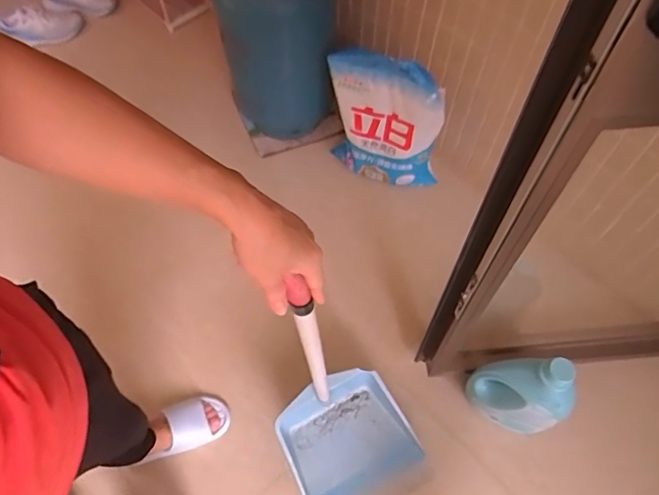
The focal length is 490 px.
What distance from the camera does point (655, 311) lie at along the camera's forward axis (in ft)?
3.83

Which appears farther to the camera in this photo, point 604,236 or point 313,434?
point 604,236

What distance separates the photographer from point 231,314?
124.6 cm

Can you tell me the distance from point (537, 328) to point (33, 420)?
3.498 feet

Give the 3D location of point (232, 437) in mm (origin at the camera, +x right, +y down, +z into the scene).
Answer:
(-222, 436, 1134)

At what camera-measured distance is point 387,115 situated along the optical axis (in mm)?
1291

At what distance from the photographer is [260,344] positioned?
4.027 ft

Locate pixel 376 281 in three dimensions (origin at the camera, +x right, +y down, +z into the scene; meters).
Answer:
(0.129, 0.094, 1.362)

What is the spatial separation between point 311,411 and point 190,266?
1.589 feet

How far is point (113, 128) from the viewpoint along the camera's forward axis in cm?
36.1

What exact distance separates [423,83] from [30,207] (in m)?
0.99

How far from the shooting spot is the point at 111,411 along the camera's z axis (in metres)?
0.70

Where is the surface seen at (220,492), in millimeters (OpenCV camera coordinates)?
(-237, 534, 1075)

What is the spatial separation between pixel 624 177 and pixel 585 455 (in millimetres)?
629

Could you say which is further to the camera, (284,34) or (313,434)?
(284,34)

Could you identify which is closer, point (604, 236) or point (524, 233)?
point (524, 233)

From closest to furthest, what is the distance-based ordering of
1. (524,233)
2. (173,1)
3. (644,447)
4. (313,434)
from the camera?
(524,233)
(313,434)
(644,447)
(173,1)

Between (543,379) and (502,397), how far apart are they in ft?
0.47

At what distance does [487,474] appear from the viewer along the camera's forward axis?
1.07m

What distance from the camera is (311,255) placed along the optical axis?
1.458 feet

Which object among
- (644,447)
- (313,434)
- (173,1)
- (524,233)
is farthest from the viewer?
(173,1)

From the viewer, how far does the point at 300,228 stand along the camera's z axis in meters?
0.44

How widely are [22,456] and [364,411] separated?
2.679ft
